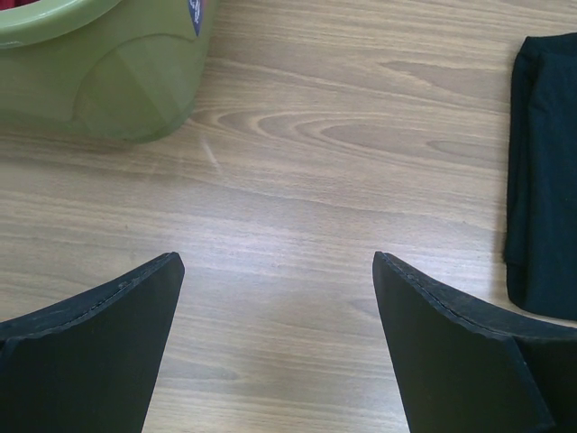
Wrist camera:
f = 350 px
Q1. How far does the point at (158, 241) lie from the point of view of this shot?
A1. I'd estimate 29.0 centimeters.

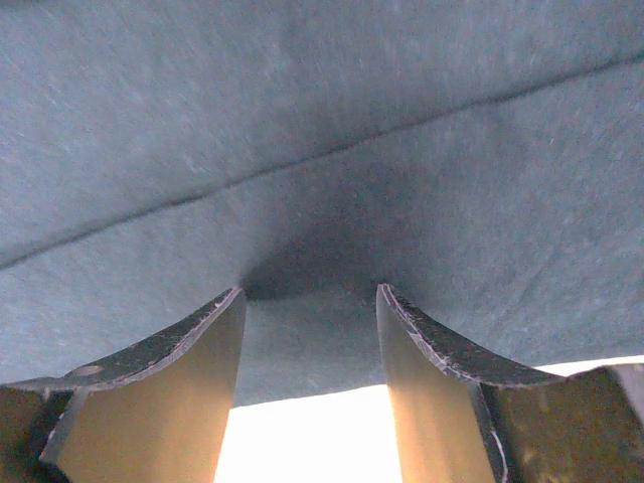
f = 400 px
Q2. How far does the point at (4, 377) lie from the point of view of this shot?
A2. I'd estimate 19.2 centimeters.

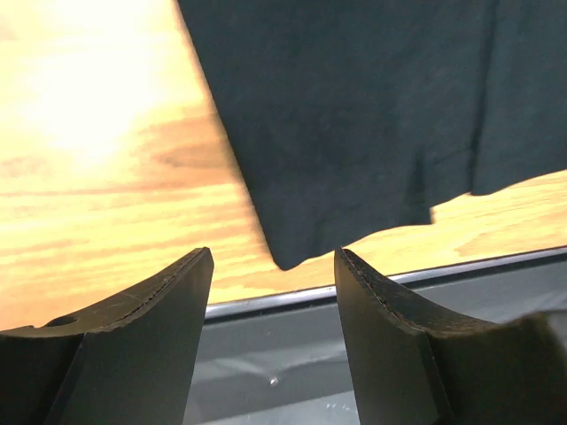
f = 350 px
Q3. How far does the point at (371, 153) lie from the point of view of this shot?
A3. I'd estimate 19.5 centimeters.

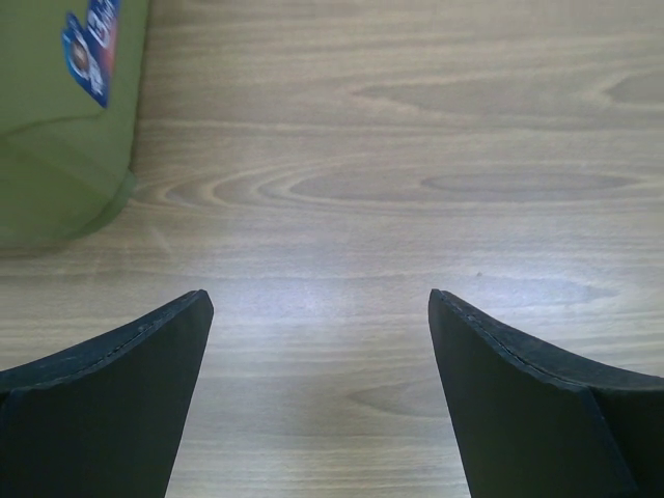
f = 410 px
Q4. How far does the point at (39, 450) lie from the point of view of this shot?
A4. I'd estimate 6.5 centimeters.

